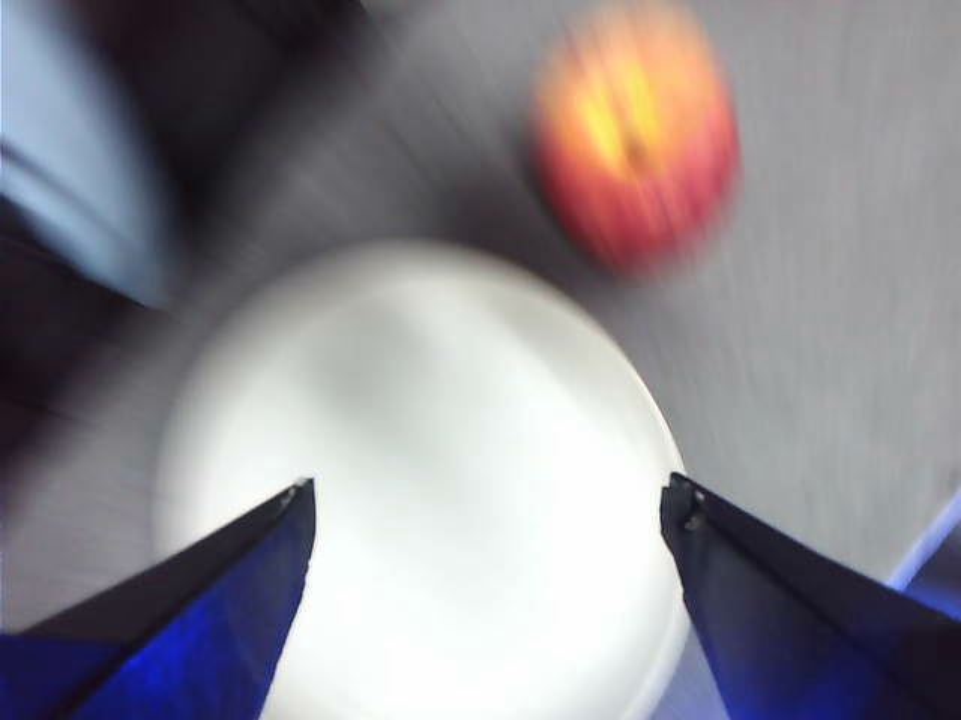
the on-screen vertical direction for getting the cream plate near x=422, y=480 to the apple near x=638, y=134 is up
Horizontal move in the image needed to bring the apple near x=638, y=134 to the cream plate near x=422, y=480: left.
